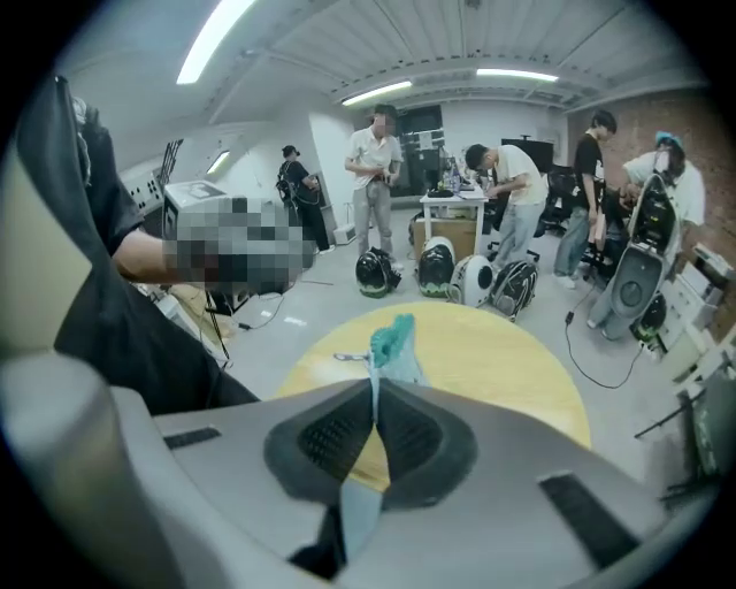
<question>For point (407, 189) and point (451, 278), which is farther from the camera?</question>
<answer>Point (407, 189)</answer>
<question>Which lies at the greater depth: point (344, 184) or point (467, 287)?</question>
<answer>Point (344, 184)</answer>
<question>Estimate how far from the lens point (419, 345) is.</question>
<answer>~0.37 m</answer>
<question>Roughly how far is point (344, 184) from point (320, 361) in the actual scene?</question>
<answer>~3.67 m</answer>
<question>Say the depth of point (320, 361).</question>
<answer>~0.38 m</answer>
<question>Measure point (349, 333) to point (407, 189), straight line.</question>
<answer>~5.17 m</answer>
